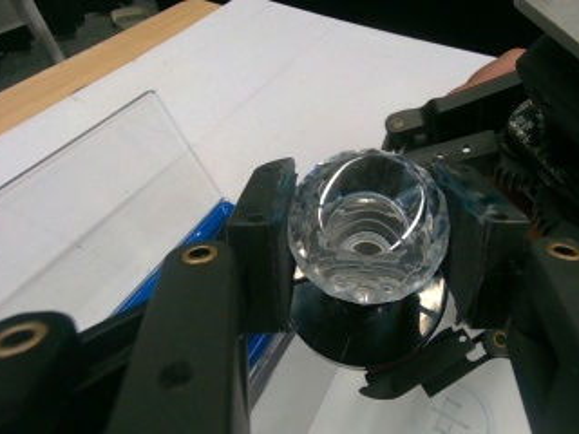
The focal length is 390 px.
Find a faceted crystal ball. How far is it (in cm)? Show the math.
Location: (366, 214)
Edges: (368, 150), (368, 304)
Size in pixels = 304 − 150 = 154 px
Real size ≈ 3.7 cm
Distance = focal length × real size ÷ size in pixels = 390 × 3.7 ÷ 154 = 9.4 cm
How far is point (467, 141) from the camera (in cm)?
15.0
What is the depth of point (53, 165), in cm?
18.5
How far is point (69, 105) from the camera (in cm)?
36.3
